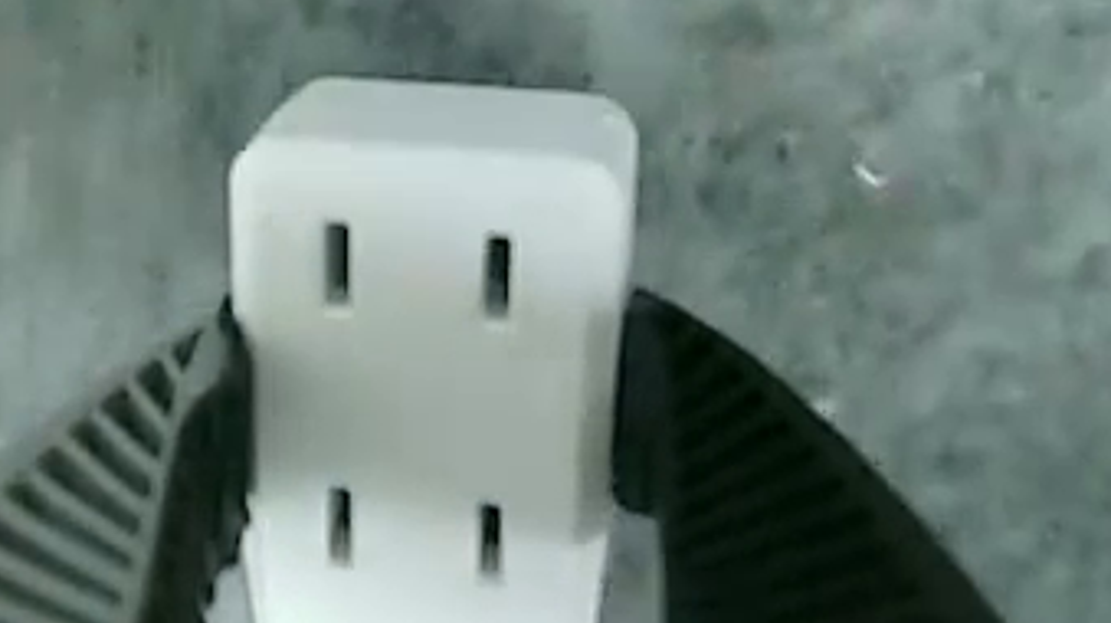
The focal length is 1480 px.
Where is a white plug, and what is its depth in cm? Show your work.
Pixel: (430, 237)
Edges: (258, 402), (611, 426)
Apparent size = √((611 − 258)² + (426 − 402)²) = 354 px
Physical size ≈ 2.9 cm
Distance from the camera = focal length × physical size ÷ apparent size = 1480 × 2.9 ÷ 354 = 12.1 cm
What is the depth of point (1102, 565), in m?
0.145
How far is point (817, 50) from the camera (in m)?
0.126
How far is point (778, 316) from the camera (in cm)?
13.4
